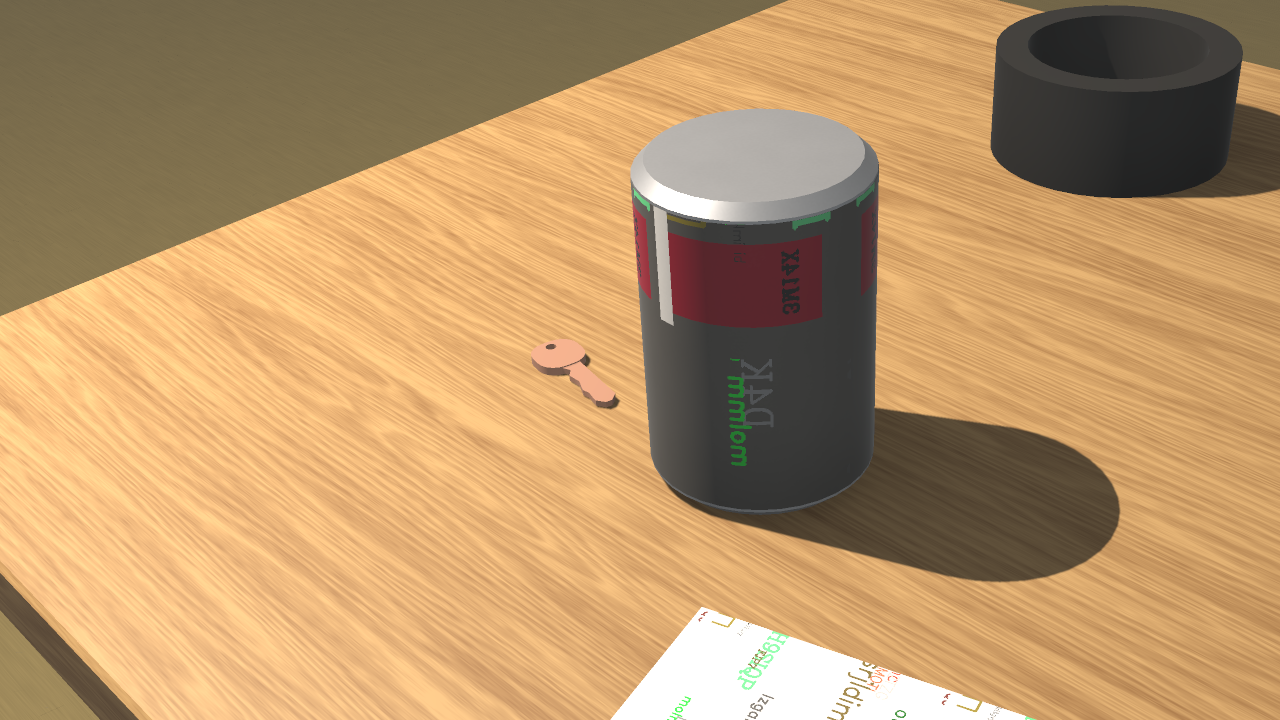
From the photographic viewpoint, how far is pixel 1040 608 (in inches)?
17.87

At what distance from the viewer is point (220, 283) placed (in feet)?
2.147

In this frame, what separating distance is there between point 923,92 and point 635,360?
275 mm

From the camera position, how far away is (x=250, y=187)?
2.281 metres

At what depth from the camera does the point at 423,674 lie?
0.447 m

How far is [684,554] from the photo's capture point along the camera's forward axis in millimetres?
485

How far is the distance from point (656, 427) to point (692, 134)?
9.4 centimetres

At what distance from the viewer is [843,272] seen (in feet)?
1.503

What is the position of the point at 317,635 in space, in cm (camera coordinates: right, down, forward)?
(-9.5, 8.1, 46.4)

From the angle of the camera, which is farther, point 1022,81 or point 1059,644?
point 1022,81

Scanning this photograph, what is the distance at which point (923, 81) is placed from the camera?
0.789 metres

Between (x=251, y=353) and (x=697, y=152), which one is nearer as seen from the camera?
(x=697, y=152)

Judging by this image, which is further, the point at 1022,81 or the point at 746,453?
the point at 1022,81

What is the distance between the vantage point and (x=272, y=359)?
60.0cm

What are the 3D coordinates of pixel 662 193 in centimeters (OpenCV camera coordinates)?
(0.6, -4.8, 45.3)

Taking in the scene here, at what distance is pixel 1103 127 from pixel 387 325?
0.305 m

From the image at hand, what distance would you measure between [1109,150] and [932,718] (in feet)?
1.106
